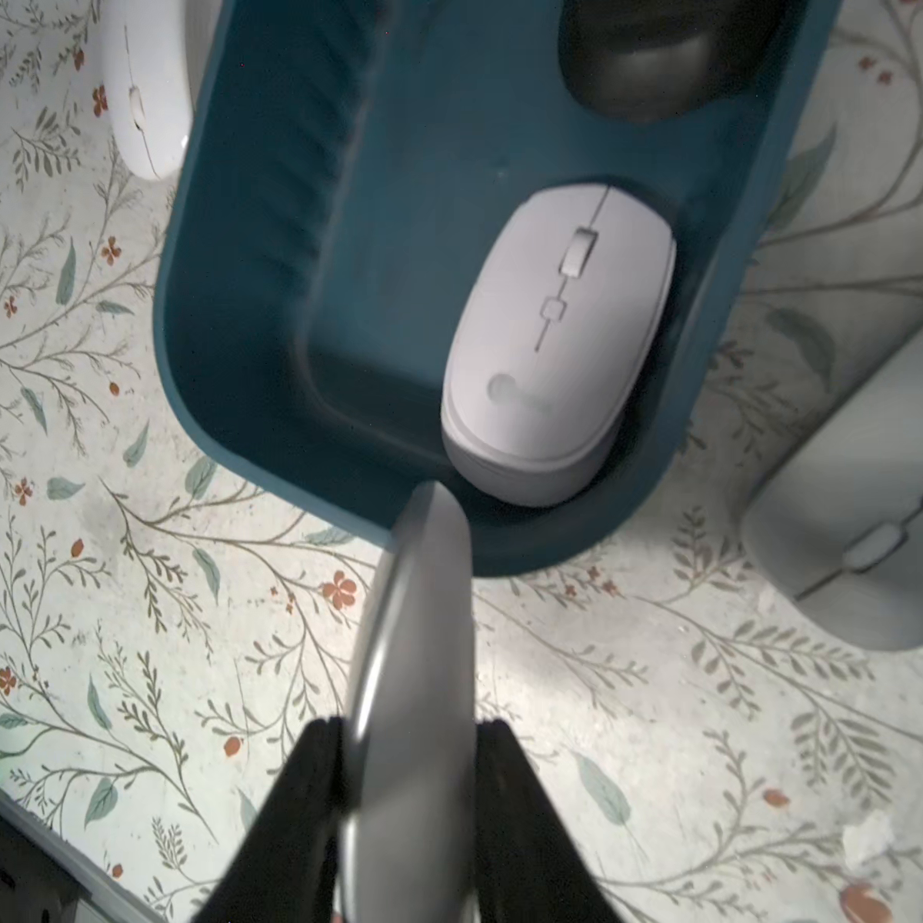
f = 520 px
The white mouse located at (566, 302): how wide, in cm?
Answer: Approx. 5.6 centimeters
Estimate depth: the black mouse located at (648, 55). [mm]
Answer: Approx. 148 millimeters
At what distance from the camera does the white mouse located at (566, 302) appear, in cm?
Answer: Approx. 15.3 centimeters
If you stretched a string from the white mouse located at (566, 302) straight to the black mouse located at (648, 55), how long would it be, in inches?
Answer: Approx. 2.7 inches
